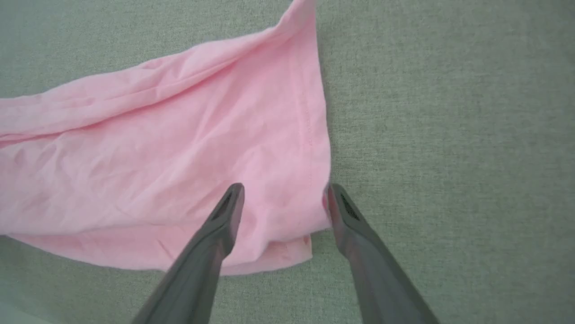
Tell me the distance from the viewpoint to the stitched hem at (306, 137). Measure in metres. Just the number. 0.132
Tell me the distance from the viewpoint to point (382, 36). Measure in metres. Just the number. 0.144
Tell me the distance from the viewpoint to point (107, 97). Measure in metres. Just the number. 0.155
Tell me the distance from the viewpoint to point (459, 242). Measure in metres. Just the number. 0.119
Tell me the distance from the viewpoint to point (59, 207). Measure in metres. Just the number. 0.153
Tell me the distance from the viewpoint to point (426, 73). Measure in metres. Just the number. 0.133
